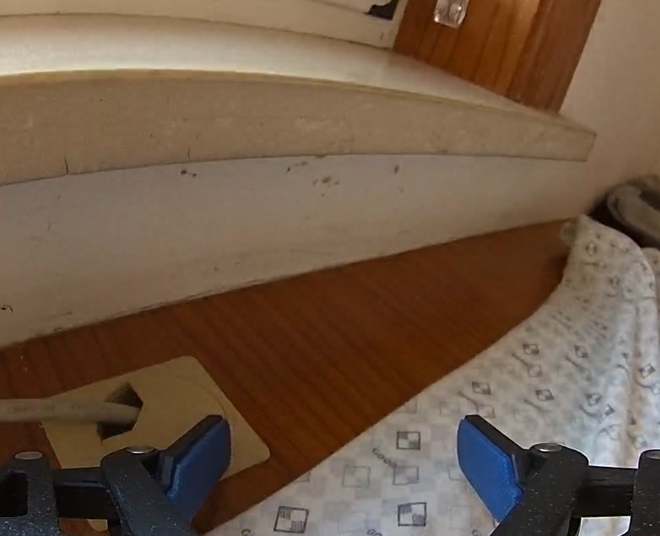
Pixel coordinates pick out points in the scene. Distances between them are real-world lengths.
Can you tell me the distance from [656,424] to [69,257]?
277mm

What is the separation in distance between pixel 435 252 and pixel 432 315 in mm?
75

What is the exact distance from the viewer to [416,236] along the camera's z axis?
12.65 inches

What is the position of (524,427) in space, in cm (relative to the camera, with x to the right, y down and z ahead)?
(8.1, 6.6, 19.4)

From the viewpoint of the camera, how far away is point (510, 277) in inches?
13.16

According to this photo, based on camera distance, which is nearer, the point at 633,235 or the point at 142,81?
the point at 142,81

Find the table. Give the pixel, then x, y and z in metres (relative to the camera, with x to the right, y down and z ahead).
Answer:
(347, 313), at (0.009, 0.022, 0.248)

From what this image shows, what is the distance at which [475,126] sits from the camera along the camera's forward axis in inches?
9.13

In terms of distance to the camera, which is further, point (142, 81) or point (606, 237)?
point (606, 237)

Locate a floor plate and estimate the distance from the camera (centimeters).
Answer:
(170, 415), 16.5 centimeters

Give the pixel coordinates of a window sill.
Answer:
(198, 110)

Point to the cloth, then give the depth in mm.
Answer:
(572, 381), 234 mm

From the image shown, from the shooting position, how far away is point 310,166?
0.230m

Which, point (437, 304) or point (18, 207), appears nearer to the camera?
point (18, 207)

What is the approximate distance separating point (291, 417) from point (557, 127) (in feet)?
0.806

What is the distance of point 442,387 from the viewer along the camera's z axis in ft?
0.667

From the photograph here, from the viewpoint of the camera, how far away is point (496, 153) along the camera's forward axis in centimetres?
26.1

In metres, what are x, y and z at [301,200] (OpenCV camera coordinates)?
(-0.014, -0.032, 0.237)

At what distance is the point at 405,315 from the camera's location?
26.0 cm

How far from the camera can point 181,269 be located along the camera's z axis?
0.210 meters

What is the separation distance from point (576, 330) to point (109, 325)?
0.255 metres
